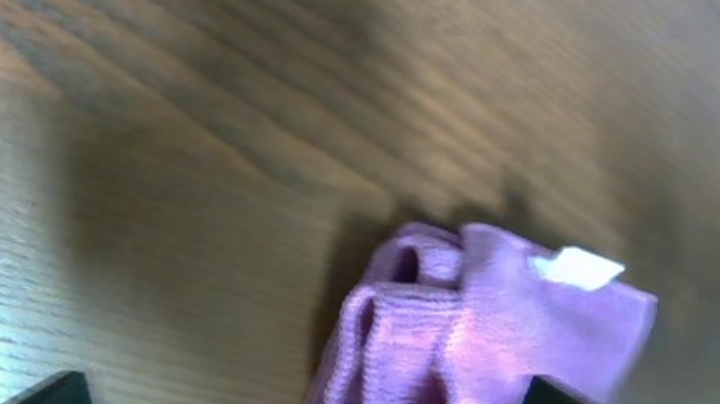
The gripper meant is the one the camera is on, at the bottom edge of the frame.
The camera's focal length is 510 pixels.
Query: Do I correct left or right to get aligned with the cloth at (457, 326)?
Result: right
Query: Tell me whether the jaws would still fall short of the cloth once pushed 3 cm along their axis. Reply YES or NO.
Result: YES
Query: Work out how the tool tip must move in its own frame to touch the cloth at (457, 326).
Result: right by 5.7 cm, down by 4.2 cm, forward by 7.6 cm
